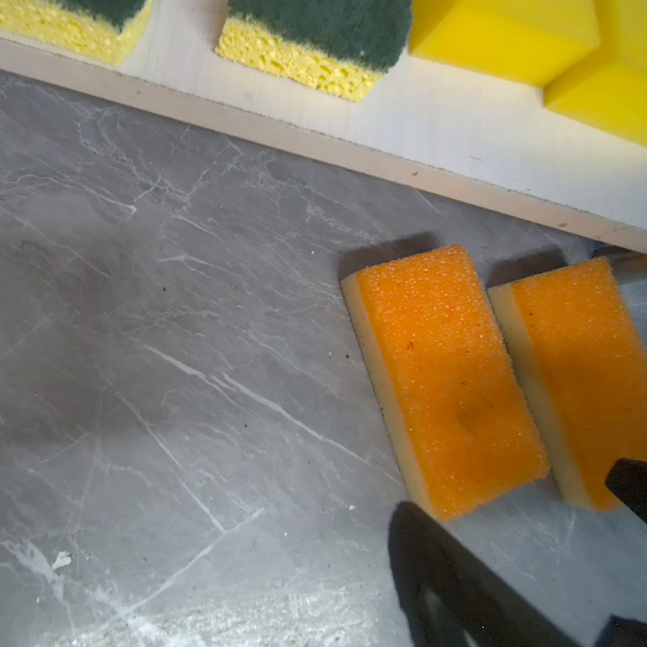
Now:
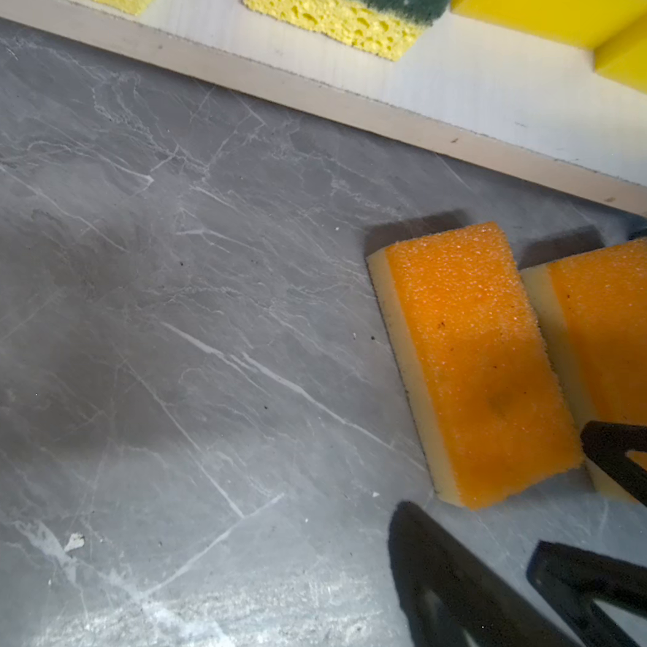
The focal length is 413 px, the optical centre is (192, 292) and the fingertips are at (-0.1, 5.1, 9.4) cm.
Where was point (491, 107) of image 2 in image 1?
[449, 142]
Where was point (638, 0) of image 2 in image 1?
[578, 45]
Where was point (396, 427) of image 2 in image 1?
[371, 442]
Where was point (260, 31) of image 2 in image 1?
[231, 77]
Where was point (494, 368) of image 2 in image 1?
[462, 385]
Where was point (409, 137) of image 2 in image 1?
[374, 170]
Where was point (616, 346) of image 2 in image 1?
[577, 361]
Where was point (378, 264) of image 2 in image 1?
[350, 287]
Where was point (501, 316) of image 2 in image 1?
[468, 335]
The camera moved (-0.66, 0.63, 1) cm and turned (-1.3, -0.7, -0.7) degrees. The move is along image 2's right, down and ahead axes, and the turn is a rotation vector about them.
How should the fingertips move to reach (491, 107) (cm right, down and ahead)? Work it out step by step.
In image 1: (449, 142)
Lens distortion: small
With the camera's turn undone = (449, 142) rotated by (1.3, 0.7, 0.7) degrees = (460, 133)
Shift in x = 460 - 491 = -31 px
Pixels from centre = 460 - 192 = 268 px
Depth = (focal length · move right - pixels from centre · move ahead) / shift = (413 · (-0.66) - 268 · 1) / (-31) = (-272.58 - 268) / (-31) = -540.58 / (-31) = 17.4 cm
Right of the camera ≈ 12.6 cm
Down from the camera ≈ -7.4 cm
Offset = (right, down, depth) - fingertips = (12.6, -7.4, 17.4) - (-0.1, 5.1, 9.4) = (12.7, -12.5, 8.0) cm
Between the fingers? no
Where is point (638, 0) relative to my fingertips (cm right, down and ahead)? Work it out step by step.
In image 1: (578, 45)
Lens distortion: small
With the camera's turn undone = (578, 45) rotated by (1.3, 0.7, 0.7) degrees = (596, 34)
Shift in x = 596 - 638 = -42 px
Pixels from centre = 596 - 192 = 404 px
Depth = (focal length · move right - pixels from centre · move ahead) / shift = (413 · (-0.66) - 404 · 1) / (-42) = (-272.58 - 404) / (-42) = -676.58 / (-42) = 16.1 cm
Right of the camera ≈ 17.5 cm
Down from the camera ≈ -10.7 cm
Offset = (right, down, depth) - fingertips = (17.5, -10.7, 16.1) - (-0.1, 5.1, 9.4) = (17.6, -15.8, 6.7) cm
Between the fingers? no
